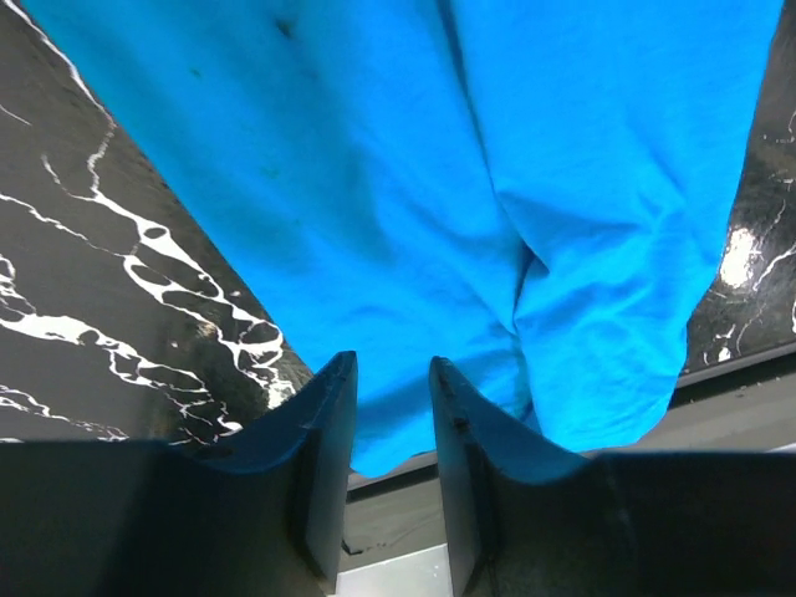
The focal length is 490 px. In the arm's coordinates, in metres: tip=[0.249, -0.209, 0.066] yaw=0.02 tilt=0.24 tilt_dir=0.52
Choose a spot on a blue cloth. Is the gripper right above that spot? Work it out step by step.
Blue cloth: at (490, 185)
Where the gripper would land: (369, 270)
Offset right in the image ≈ 0.044 m
Offset up in the image ≈ 0.032 m
Image right, in the arm's axes = (cos(yaw), sin(yaw)) = (cos(0.02), sin(0.02)) = (1.000, 0.020)
Image up, in the arm's axes = (-sin(yaw), cos(yaw)) = (-0.020, 1.000)
Move = offset right · image right + offset up · image up = 0.044 · (1.000, 0.020) + 0.032 · (-0.020, 1.000) = (0.043, 0.033) m
Target = tip + move = (0.249, -0.209) + (0.043, 0.033) = (0.292, -0.176) m
Distance to move = √(0.043² + 0.033²) = 0.054 m
Lined up (within 0.02 m)? 0.054 ≥ 0.02, so no
